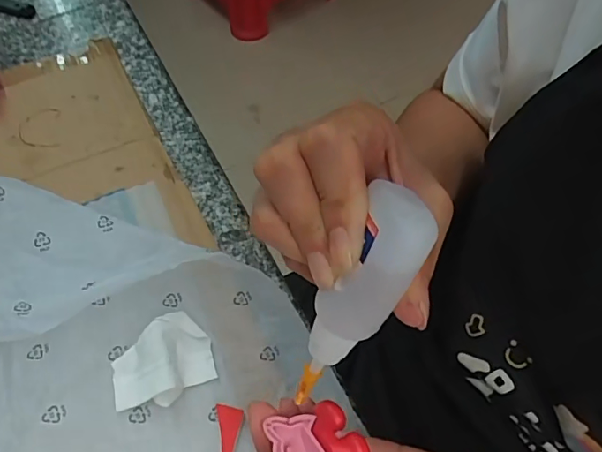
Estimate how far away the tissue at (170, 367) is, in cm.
29.2
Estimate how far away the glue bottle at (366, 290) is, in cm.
16.8
